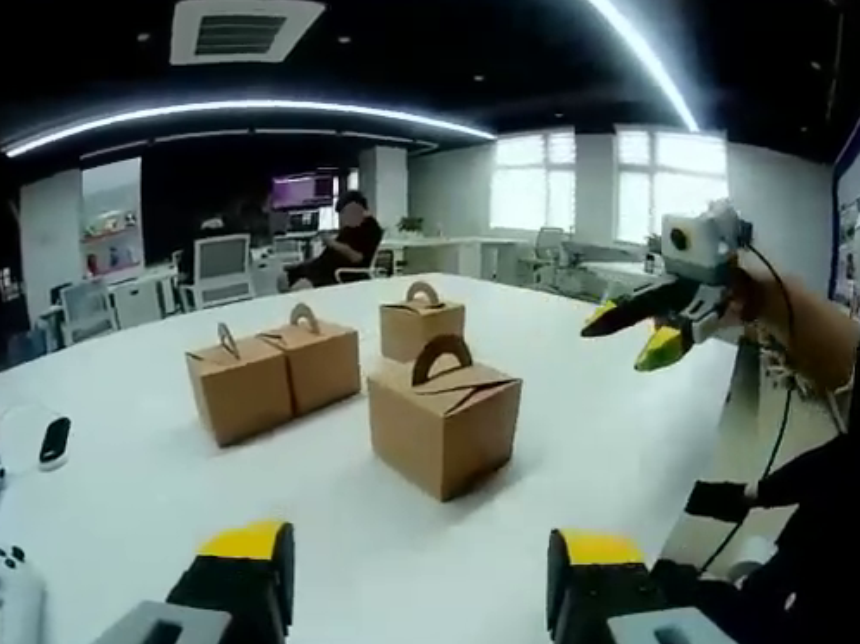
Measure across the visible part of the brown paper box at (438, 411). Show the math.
Physical size ≈ 14.4 cm
Edge pixels: (378, 369), (508, 460)
Size in pixels = √((508 - 378)² + (460 - 369)²) = 159 px
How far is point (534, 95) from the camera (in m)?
3.344
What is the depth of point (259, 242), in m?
4.737
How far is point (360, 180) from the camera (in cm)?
594.3
